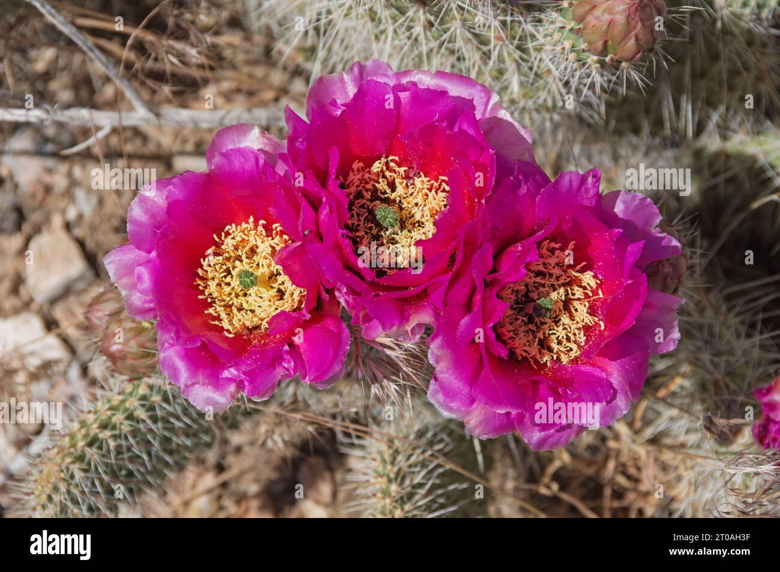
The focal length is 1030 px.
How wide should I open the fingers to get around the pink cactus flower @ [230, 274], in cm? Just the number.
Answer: 6.5
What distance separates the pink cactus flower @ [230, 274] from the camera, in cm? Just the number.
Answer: 26.2
